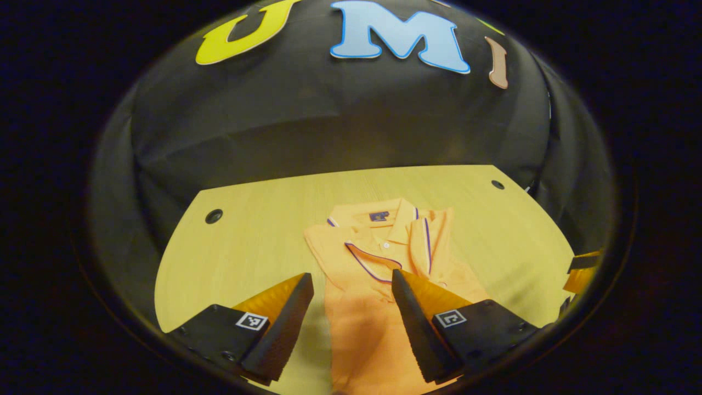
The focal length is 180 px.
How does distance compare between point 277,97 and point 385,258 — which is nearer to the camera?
point 385,258

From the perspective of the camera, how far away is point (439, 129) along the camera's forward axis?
0.451m

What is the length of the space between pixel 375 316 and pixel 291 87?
547 mm

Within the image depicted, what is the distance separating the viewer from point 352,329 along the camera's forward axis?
0.170m

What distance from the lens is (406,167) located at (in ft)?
1.773

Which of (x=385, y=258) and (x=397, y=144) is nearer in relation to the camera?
(x=385, y=258)

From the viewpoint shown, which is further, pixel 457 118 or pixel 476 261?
pixel 457 118

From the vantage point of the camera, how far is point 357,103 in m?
0.383

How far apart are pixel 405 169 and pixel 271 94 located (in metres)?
0.465

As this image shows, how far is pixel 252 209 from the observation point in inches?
15.52

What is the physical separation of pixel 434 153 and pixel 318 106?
1.299 feet

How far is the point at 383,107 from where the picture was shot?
0.391 m

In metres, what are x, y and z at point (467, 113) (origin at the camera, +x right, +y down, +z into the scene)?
(0.379, -0.326, 0.409)

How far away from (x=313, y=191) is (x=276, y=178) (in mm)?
146

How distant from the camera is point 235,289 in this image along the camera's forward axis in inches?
8.75

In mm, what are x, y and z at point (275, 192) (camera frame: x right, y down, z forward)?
(-207, -27, 450)

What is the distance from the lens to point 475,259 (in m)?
0.260

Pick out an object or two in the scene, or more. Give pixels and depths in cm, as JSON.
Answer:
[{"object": "orange shirt", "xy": [378, 285], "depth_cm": 22.6}, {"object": "wooden table", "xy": [247, 247], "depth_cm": 30.4}]
